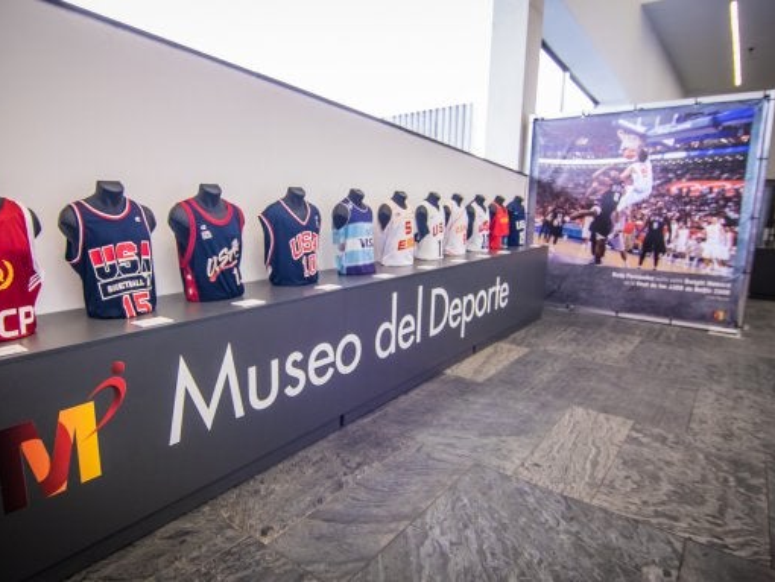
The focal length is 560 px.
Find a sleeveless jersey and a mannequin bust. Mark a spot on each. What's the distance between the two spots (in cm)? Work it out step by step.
Sleeveless jersey: at (113, 260), depth ≈ 283.2 cm
Mannequin bust: at (101, 202), depth ≈ 284.0 cm
Gap in the image plane ≈ 30.1 cm
Depth gap = 284.0 - 283.2 = 0.8 cm
Straight-line distance = √(gap in the image plane² + depth gap²) = √(30.1² + 0.8²) = 30.1 cm
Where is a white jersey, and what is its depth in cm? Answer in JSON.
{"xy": [395, 237], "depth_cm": 473.6}
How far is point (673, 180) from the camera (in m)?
6.673
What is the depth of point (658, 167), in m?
6.761
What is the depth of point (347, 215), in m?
4.180
